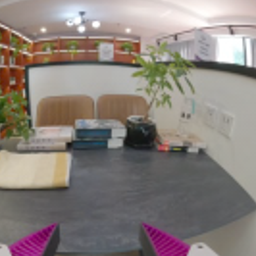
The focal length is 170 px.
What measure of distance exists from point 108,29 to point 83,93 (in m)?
3.412

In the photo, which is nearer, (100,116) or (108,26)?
(100,116)

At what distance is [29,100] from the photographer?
1531 mm

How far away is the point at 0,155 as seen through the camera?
1.616ft

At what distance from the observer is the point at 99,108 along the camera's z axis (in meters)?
1.249

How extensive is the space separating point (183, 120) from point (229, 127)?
0.234m

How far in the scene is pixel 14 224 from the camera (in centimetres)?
26.3

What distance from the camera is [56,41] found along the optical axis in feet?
13.784

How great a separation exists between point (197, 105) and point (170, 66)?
247mm

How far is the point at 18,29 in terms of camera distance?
2.886 meters

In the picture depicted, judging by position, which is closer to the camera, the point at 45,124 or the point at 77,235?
the point at 77,235

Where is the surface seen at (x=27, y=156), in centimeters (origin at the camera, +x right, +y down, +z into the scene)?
(-34.8, 9.2, 51.0)

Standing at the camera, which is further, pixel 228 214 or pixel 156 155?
pixel 156 155

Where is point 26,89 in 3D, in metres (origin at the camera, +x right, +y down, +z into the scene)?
(-1.017, -0.446, 1.486)

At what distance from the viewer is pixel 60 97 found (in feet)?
3.655

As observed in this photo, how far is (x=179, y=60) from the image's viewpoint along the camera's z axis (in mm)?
654

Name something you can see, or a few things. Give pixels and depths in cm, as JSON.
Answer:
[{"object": "dark box", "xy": [141, 131], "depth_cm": 70.1}, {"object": "pale yellow towel", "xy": [23, 170], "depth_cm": 43.6}, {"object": "grey table", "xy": [102, 205], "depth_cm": 38.1}]

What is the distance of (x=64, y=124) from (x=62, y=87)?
25.76 inches
